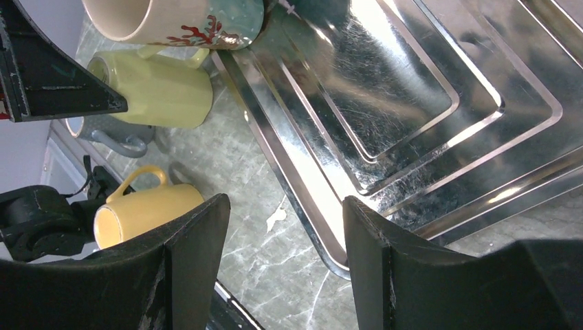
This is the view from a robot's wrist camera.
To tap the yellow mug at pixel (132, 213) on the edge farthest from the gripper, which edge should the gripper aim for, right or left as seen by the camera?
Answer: left
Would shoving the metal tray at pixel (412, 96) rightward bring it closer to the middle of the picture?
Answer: no
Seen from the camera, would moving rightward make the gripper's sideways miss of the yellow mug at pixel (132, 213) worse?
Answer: yes
